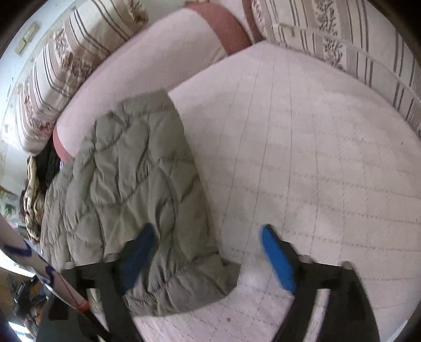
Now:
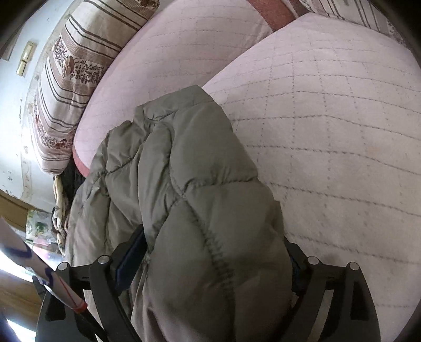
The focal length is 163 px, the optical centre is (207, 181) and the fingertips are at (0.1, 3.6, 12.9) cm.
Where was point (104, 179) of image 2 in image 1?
[94, 156]
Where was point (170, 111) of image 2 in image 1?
[145, 111]
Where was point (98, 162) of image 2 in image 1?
[89, 142]
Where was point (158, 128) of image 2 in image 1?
[137, 122]
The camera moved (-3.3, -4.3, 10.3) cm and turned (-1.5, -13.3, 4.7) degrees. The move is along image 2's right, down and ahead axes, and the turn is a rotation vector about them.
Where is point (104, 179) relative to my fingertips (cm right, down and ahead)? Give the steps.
Same point in image 1: (94, 156)
Lens distortion: too large to triangulate
Depth by eye ≈ 13.5 cm
Right of the camera ≈ -10.1 cm
Down from the camera ≈ -0.2 cm
From the fingertips = (right, down, depth) − fingertips = (-10.1, -0.2, 13.5) − (0.1, 3.6, 12.9) = (-10.2, -3.8, 0.6) cm
Is that point where the fingertips would close? no
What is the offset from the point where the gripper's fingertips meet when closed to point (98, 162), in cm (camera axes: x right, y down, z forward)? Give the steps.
Same point in image 1: (89, 142)
Lens distortion: too large to triangulate
Depth by eye ≈ 14.7 cm
Right of the camera ≈ -11.9 cm
Down from the camera ≈ -2.1 cm
From the fingertips = (right, down, depth) − fingertips = (-11.9, -2.1, 14.7) − (0.1, 3.6, 12.9) = (-12.0, -5.7, 1.8) cm
Is that point where the fingertips would close? no
